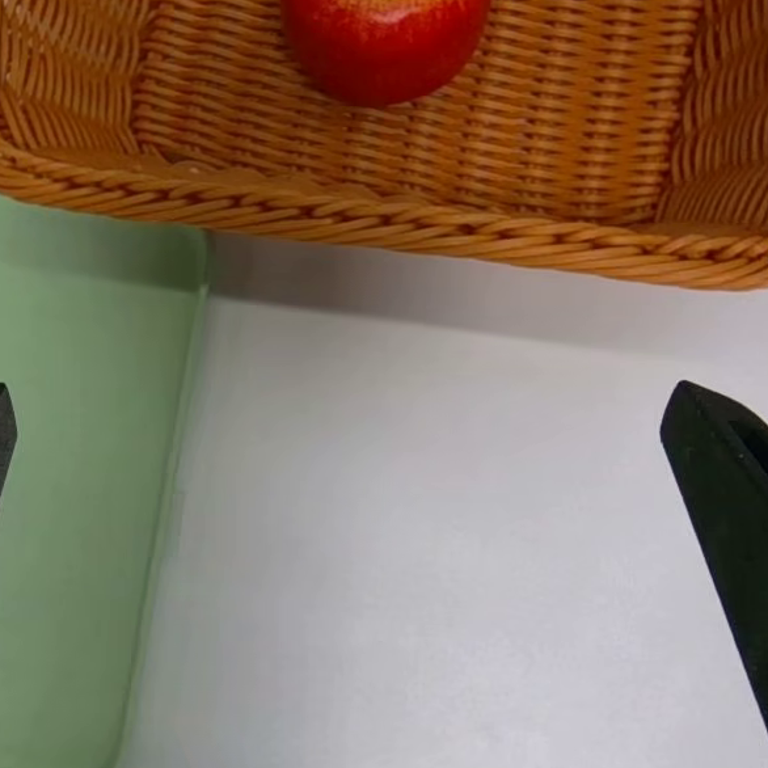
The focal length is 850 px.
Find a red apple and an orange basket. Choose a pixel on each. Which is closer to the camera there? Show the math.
Red apple: at (380, 24), depth: about 28.5 cm
Orange basket: at (637, 148), depth: about 33.4 cm
Comparison: 28.5 < 33.4
Closer: red apple
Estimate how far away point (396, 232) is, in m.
0.270
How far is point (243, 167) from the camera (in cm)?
35.9
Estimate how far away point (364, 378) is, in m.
0.359
